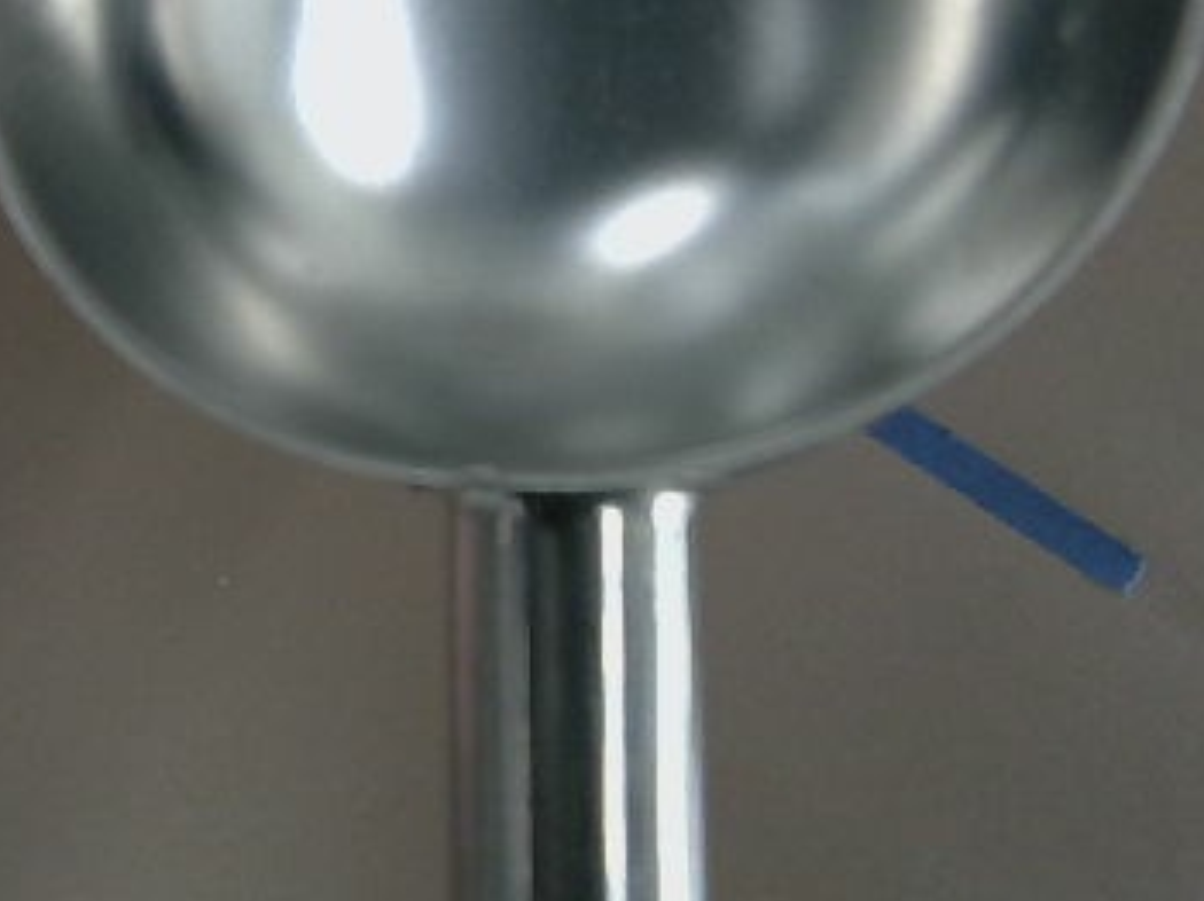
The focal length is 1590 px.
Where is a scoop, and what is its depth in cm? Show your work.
Position in the image: (548, 80)
Endpoints: (49, 268), (1068, 268)
Size in pixels = 1068 − 49 = 1019 px
Physical size ≈ 8.9 cm
Distance from the camera = focal length × physical size ÷ size in pixels = 1590 × 8.9 ÷ 1019 = 13.9 cm
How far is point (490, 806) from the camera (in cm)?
11.2
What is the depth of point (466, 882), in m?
0.11
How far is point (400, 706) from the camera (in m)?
0.34
